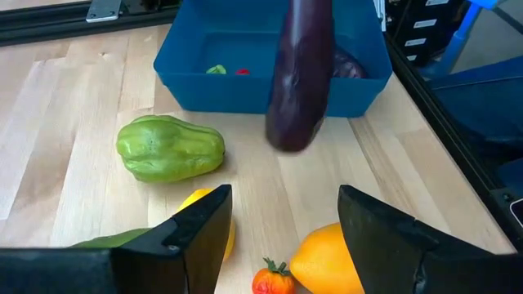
From the camera's view, is it untrue that the green pepper at column 170, row 147 is not to the left of the small tomato at column 274, row 280?
yes
To keep the small tomato at column 274, row 280 from colliding with the green pepper at column 170, row 147, which sideways direction in the image should it not be moved, right or left?
left
